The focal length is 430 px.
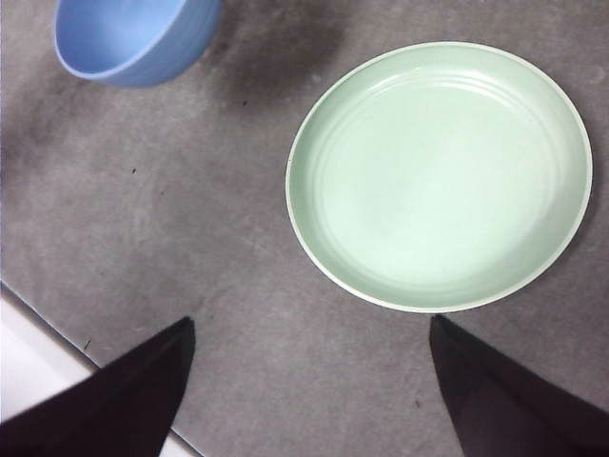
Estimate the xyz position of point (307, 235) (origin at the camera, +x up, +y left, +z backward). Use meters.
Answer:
(-0.006, 0.003, -0.313)

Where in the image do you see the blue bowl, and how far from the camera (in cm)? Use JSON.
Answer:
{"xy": [134, 39], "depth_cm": 34.6}

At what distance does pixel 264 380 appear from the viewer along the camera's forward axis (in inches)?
12.05

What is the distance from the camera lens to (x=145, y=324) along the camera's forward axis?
34.9 centimetres

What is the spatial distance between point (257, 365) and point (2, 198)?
1.112ft

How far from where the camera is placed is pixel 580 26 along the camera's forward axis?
0.323 m

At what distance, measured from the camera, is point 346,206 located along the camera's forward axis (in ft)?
1.078

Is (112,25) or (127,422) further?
(112,25)

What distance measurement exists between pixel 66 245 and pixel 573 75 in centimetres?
44.6

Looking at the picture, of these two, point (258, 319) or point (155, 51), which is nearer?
point (155, 51)

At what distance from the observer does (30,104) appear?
483mm

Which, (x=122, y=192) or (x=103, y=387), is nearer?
(x=103, y=387)

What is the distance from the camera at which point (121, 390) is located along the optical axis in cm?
8.4

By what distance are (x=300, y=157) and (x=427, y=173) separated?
0.098 metres

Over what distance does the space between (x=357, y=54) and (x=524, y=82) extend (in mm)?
141

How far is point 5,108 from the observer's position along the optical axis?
0.496m

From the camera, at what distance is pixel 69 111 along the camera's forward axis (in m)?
0.459

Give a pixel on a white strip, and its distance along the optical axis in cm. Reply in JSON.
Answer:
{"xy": [38, 376], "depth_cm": 36.0}

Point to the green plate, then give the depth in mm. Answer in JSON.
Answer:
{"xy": [440, 173], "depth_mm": 316}

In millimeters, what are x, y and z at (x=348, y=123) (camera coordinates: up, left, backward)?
(84, -29, -346)
